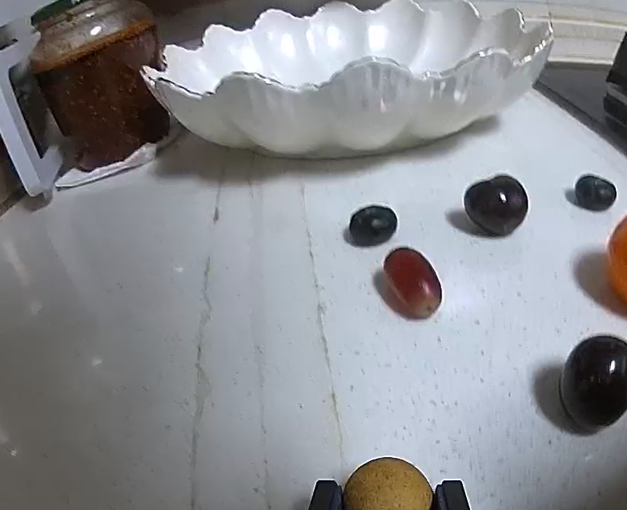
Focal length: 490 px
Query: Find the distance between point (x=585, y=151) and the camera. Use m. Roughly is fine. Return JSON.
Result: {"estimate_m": 0.28}
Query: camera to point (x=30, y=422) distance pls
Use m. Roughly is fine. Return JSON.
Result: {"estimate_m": 0.17}
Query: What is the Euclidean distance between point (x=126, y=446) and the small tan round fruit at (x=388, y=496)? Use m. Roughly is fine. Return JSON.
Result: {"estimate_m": 0.10}
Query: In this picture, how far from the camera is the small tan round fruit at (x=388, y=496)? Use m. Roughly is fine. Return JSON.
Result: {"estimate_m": 0.10}
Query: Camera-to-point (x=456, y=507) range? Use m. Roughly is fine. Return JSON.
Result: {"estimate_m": 0.09}
